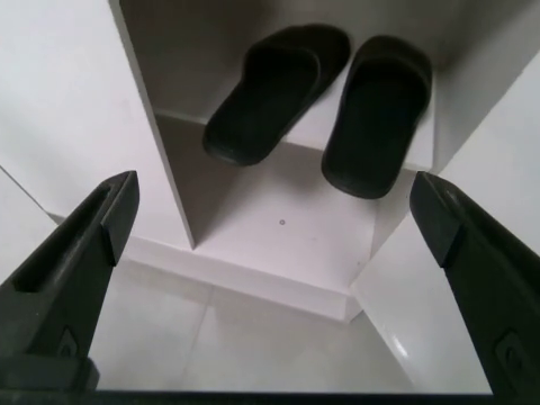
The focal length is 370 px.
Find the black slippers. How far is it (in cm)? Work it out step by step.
Location: (378, 113)
Opposite edges: (340, 104), (416, 132)
Size in pixels = √((416 - 340)² + (132 - 104)²) = 81 px
Actual size ≈ 8.4 cm
Depth = focal length · actual size / size in pixels = 370 · 8.4 / 81 = 38.4 cm
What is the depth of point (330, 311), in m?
0.671
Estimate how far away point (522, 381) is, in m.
0.074
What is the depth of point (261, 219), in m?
0.598
